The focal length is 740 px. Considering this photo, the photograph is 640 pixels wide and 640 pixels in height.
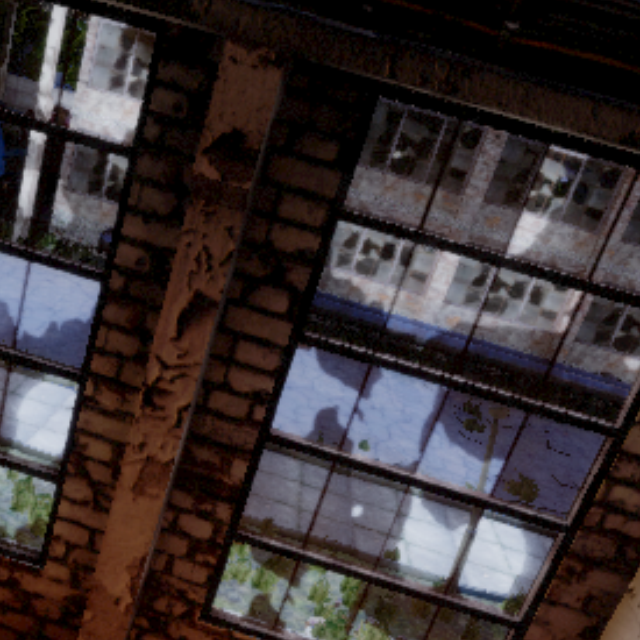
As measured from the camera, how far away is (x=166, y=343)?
5500 millimetres

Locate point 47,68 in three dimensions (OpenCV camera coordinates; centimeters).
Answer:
(-866, -787, 2289)

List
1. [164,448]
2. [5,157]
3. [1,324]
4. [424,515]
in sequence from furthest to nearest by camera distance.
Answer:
1. [5,157]
2. [1,324]
3. [424,515]
4. [164,448]

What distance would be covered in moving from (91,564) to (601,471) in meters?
4.70

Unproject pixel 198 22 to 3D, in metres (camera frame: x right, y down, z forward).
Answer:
(-0.80, -1.87, 4.77)

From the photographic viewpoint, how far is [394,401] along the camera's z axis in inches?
824

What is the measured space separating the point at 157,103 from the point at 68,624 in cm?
510

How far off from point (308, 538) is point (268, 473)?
2232 millimetres

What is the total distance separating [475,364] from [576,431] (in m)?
3.48

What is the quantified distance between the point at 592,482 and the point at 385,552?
6.70 m

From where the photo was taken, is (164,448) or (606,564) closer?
(164,448)

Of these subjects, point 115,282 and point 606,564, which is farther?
point 606,564

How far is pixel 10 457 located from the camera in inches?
264

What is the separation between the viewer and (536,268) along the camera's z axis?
6.22 m

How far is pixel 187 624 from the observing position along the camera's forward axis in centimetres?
707

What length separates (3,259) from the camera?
22011mm

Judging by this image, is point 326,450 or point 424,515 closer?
point 326,450

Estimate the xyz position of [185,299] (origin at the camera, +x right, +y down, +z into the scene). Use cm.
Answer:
(-102, -14, 541)

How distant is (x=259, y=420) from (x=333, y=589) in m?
5.99

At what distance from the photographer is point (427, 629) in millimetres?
11328

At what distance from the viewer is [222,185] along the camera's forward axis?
16.5 ft

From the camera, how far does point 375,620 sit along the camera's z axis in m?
10.9

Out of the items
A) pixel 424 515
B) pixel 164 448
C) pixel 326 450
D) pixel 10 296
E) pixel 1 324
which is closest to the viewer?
pixel 164 448
